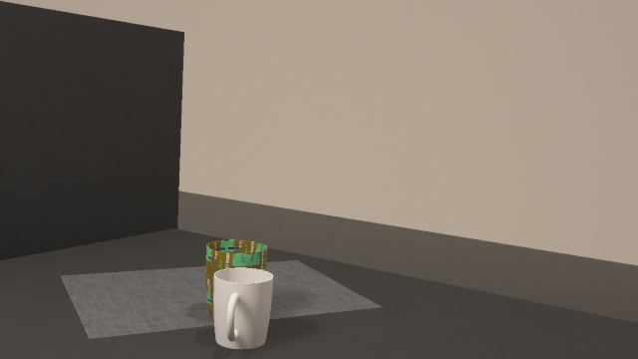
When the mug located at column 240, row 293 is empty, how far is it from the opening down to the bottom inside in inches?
3

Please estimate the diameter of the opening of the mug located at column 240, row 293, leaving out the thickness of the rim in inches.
3

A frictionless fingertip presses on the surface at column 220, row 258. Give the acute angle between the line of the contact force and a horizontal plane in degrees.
0

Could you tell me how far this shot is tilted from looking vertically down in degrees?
83

